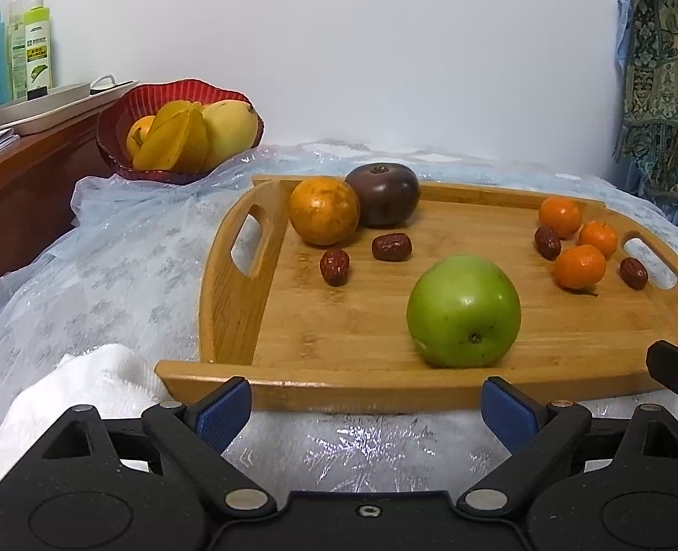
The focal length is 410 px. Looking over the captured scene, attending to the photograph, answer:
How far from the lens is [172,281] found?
28.5 centimetres

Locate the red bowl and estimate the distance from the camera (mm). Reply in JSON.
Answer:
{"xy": [119, 126], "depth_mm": 448}

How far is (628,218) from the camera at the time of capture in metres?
0.330

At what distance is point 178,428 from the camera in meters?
0.084

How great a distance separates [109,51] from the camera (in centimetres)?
58.3

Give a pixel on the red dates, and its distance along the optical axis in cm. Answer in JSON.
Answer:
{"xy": [391, 247], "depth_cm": 29.2}

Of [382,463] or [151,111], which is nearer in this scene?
[382,463]

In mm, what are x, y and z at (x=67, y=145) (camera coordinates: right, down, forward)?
(-336, -159, 404)

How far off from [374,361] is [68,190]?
0.438 m

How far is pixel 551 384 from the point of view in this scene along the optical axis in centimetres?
18.1

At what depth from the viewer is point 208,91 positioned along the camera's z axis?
1.771 ft

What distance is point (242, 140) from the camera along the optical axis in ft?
1.481

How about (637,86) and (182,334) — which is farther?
(637,86)

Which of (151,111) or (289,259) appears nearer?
(289,259)

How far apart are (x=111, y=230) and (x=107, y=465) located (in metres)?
0.355

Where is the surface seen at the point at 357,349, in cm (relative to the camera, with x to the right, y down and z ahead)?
(1.0, 4.1, 22.3)

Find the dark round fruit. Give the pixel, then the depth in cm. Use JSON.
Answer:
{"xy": [383, 195], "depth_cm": 31.9}

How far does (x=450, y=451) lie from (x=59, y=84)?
2.857 ft

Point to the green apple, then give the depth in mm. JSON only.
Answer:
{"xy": [463, 313], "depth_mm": 179}

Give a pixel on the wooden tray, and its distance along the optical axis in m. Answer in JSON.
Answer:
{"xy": [316, 384], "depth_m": 0.179}

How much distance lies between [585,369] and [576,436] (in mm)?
134

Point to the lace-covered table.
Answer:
(114,277)

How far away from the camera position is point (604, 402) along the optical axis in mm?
190
